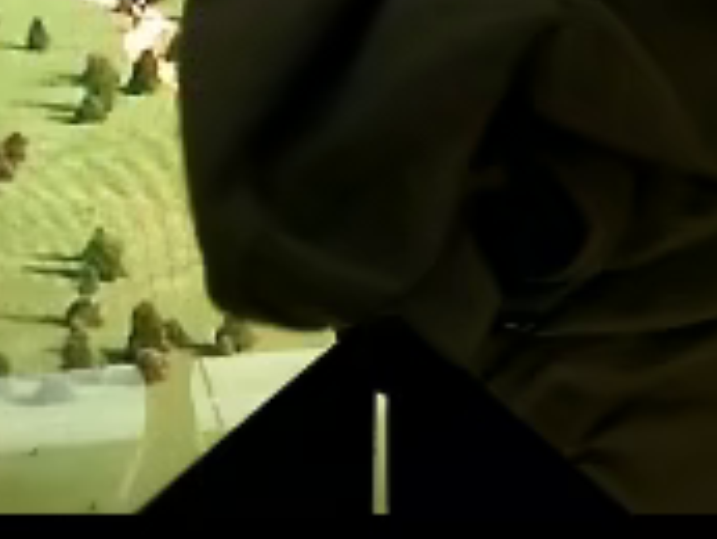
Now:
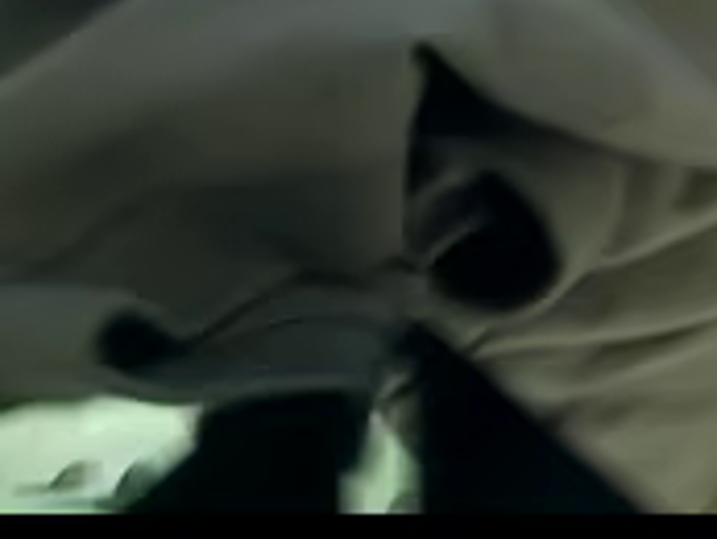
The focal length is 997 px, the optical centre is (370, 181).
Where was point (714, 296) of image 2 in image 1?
out of view
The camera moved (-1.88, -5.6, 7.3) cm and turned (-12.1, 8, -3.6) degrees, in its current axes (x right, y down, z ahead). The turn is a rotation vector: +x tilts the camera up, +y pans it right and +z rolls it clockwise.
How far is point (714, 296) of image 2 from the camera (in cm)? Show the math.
Match in image 1: out of view, so can't triangulate
Estimated depth: about 25.3 cm
